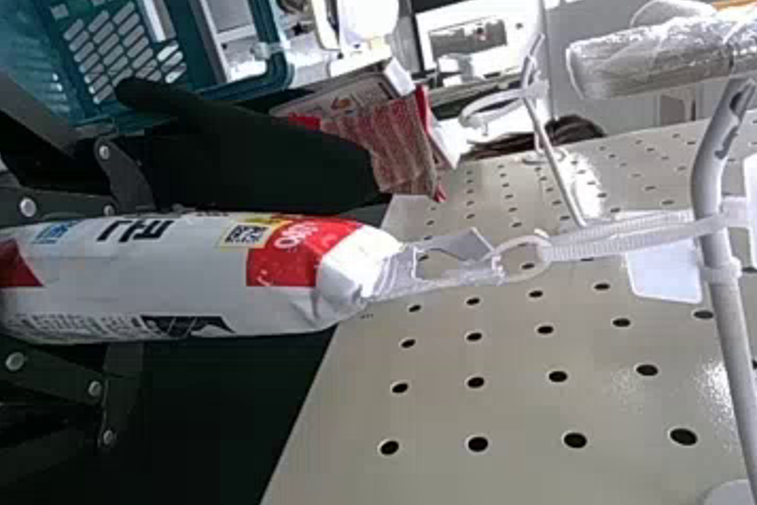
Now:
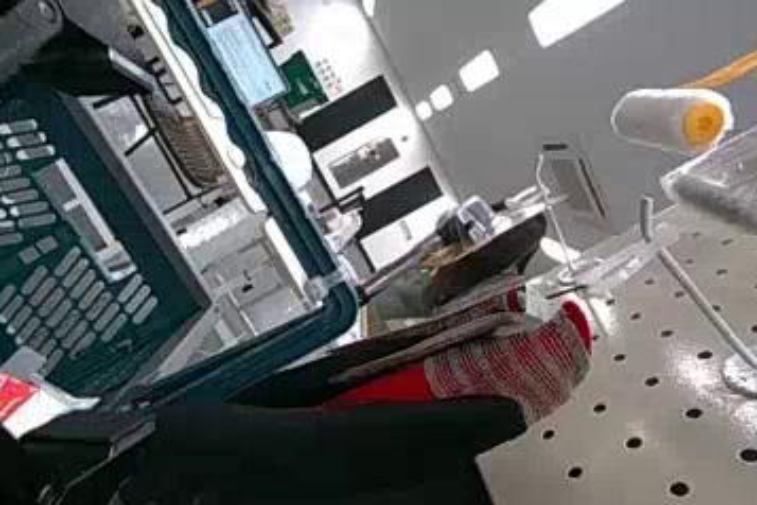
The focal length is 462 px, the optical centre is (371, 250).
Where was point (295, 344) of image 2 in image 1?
[241, 89]
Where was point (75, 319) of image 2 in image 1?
[123, 64]
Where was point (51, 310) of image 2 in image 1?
[108, 51]
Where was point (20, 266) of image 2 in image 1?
[90, 6]
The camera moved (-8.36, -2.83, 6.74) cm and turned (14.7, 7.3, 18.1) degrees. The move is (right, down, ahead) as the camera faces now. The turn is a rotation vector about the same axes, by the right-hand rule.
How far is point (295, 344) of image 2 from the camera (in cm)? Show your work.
Same point in image 1: (241, 89)
Lens distortion: small
With the camera's turn undone = (241, 89) rotated by (-14.7, -7.3, -18.1) degrees = (156, 264)
Parallax in x = 156 - 295 = -139 px
Pixels from centre = 156 - 371 = -215 px
Depth = (focal length · move right - pixels from centre · move ahead) / parallax = (462 · (-8.36) - (-215) · 6.74) / (-139) = (-3862.32 - (-1449.1)) / (-139) = -2413.22 / (-139) = 17.4 cm
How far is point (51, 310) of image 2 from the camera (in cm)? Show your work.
Same point in image 1: (108, 51)
Lens distortion: small
With the camera's turn undone = (108, 51) rotated by (-14.7, -7.3, -18.1) degrees = (8, 268)
Parallax in x = 8 - 51 = -43 px
Pixels from centre = 8 - 371 = -363 px
Depth = (focal length · move right - pixels from centre · move ahead) / parallax = (462 · (-8.36) - (-363) · 6.74) / (-43) = (-3862.32 - (-2446.62)) / (-43) = -1415.7 / (-43) = 32.9 cm
